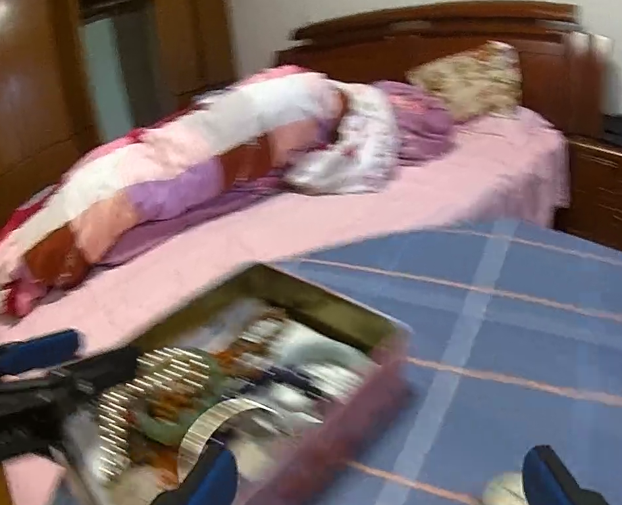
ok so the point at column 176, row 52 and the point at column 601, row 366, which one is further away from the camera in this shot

point at column 176, row 52

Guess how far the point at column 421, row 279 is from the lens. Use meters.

0.333

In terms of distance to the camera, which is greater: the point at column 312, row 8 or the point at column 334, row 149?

point at column 312, row 8

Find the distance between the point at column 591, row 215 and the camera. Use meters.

1.345

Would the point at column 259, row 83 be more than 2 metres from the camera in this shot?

no

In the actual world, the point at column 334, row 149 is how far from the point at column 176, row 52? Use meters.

2.274

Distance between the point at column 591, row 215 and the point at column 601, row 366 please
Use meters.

1.481

